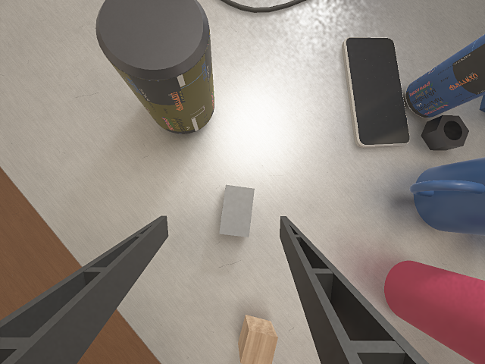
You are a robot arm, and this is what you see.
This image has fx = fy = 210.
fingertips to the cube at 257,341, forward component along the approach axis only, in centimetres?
~3 centimetres
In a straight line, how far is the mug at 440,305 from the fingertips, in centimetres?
~21 centimetres
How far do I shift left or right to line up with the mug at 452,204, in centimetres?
23 centimetres to the right
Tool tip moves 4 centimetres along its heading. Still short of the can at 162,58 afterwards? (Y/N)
N
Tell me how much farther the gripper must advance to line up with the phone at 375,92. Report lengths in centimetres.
~16 centimetres
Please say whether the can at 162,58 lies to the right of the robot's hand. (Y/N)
N
